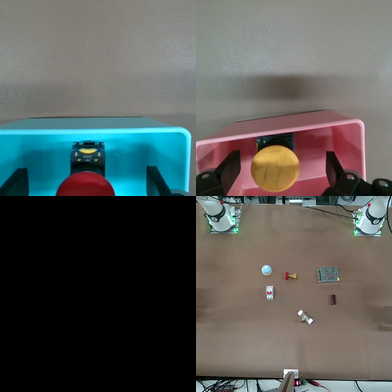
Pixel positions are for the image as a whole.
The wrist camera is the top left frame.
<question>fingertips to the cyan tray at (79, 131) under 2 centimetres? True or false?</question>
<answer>False.</answer>
